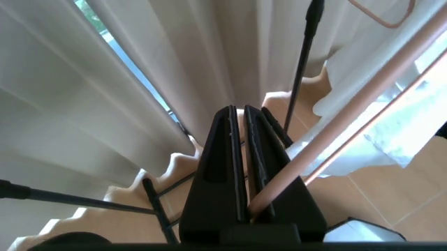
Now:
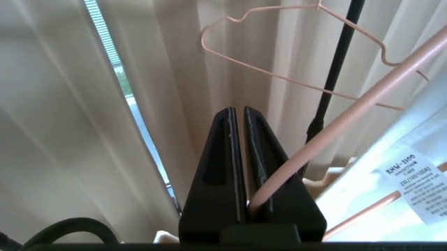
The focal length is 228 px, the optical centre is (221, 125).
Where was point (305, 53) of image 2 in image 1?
out of view
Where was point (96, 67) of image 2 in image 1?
out of view
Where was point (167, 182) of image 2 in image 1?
[168, 109]
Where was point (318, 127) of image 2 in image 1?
[321, 8]
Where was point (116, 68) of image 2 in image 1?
out of view
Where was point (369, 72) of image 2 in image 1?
out of view
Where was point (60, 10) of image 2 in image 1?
out of view
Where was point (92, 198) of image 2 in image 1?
[99, 139]
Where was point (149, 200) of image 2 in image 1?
[155, 129]
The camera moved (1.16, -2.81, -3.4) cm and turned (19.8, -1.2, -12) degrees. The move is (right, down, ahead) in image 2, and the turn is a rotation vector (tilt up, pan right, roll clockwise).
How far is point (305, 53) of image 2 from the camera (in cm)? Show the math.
In image 1: out of view, so can't triangulate
Depth ≈ 62.4 cm
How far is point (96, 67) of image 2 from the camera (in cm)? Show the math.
In image 1: out of view, so can't triangulate
Depth ≈ 49.4 cm
